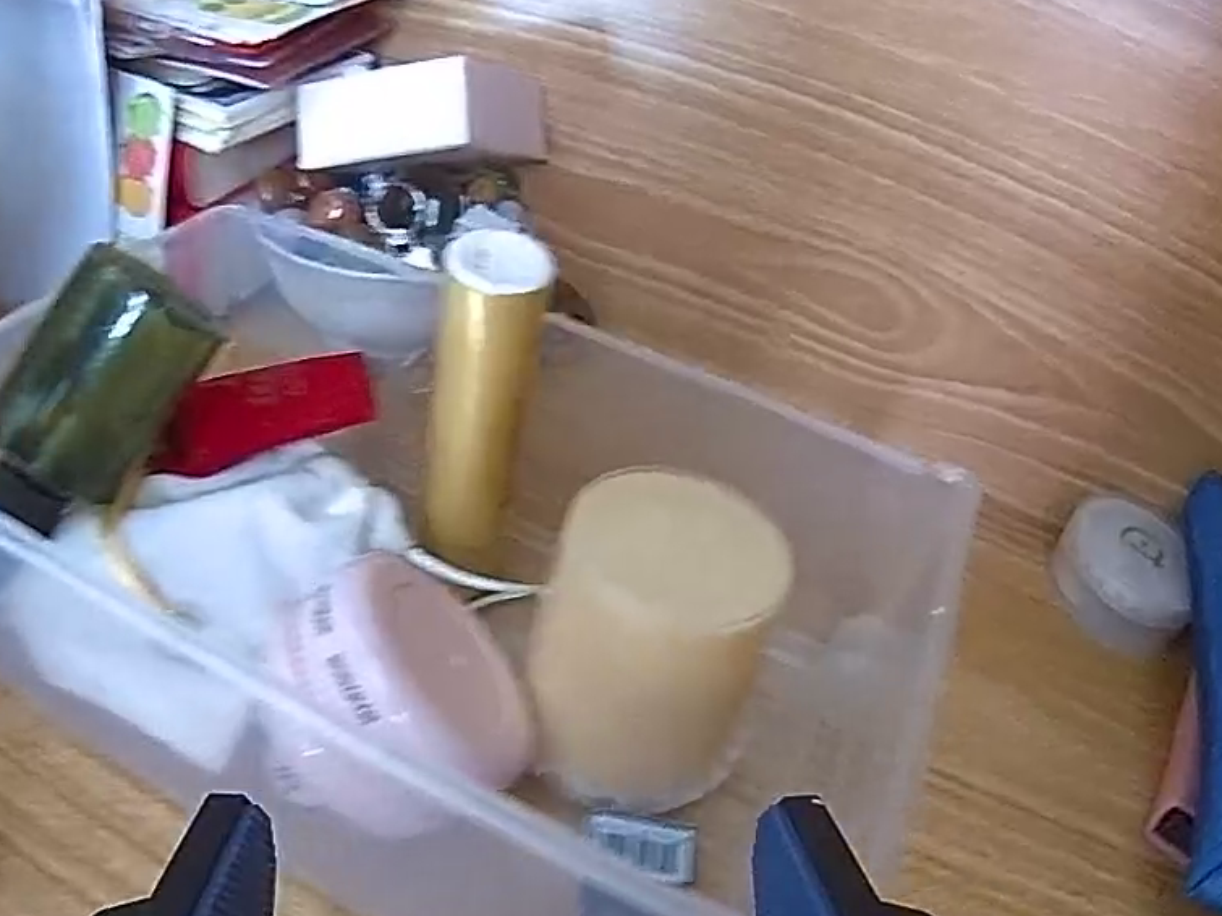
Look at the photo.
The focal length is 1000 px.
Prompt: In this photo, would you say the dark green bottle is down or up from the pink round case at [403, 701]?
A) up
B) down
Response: A

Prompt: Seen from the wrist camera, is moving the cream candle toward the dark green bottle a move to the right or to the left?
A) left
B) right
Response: A

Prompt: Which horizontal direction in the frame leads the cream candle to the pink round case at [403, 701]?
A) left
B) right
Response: A

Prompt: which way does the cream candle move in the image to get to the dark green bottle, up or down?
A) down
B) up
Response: B

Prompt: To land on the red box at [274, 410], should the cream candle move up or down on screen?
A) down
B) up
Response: B

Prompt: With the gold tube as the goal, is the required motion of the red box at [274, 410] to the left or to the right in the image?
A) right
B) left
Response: A

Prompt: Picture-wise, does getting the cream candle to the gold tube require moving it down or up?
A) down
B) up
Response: B

